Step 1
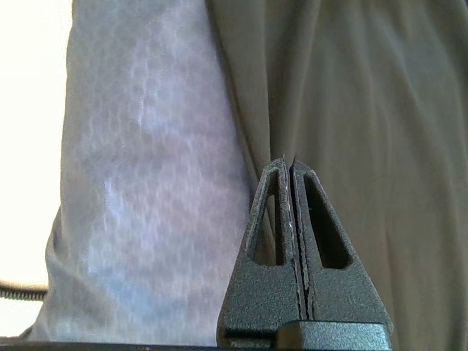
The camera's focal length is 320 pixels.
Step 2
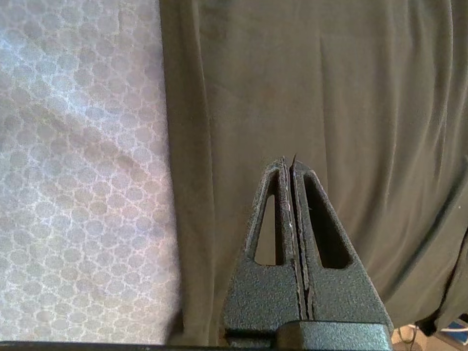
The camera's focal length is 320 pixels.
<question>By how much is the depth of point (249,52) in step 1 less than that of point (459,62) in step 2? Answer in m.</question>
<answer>0.067m</answer>
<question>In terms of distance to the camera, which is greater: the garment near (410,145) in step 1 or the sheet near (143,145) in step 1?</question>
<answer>the garment</answer>
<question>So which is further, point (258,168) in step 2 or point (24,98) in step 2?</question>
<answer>point (258,168) in step 2</answer>
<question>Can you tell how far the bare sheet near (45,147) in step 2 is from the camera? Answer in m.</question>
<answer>around 0.136m</answer>
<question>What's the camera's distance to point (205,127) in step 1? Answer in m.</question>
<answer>around 0.161m</answer>
